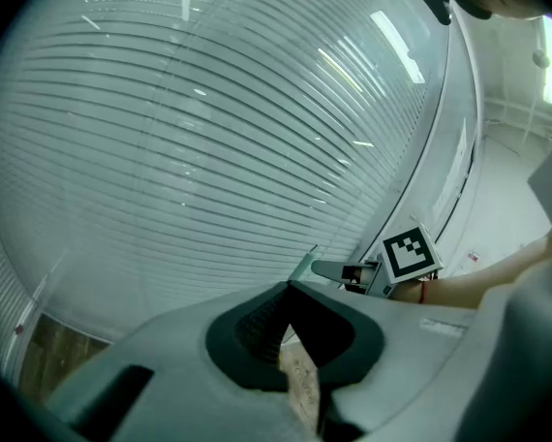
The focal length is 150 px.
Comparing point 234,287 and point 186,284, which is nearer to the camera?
point 186,284

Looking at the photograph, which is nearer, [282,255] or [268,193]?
[268,193]

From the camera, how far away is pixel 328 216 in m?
0.351

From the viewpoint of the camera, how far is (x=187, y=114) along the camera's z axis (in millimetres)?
156

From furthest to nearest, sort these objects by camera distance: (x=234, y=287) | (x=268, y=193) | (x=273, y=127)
1. (x=234, y=287)
2. (x=268, y=193)
3. (x=273, y=127)

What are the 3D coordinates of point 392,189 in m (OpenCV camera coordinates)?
(0.387, -0.101, 0.398)

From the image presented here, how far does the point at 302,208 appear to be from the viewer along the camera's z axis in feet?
1.012

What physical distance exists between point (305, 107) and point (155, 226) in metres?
0.329

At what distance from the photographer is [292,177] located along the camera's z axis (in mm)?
264

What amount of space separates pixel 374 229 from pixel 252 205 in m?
0.424

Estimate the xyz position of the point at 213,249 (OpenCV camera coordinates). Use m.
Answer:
(-0.125, 0.058, 0.280)

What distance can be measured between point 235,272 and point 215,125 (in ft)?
0.994

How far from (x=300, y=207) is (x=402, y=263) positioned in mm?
210

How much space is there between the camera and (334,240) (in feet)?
1.346

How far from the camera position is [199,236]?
10.07 inches

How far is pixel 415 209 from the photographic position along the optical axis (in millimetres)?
518

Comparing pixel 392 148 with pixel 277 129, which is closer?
pixel 277 129

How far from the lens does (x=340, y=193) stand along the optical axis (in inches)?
12.84

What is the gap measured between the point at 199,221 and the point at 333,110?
318 millimetres

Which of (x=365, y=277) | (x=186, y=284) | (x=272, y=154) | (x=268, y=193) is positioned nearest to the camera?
(x=365, y=277)

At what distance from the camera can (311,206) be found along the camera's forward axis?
315 millimetres

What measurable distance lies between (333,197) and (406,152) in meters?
0.335

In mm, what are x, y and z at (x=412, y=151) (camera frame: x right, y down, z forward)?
(455, -227, 346)
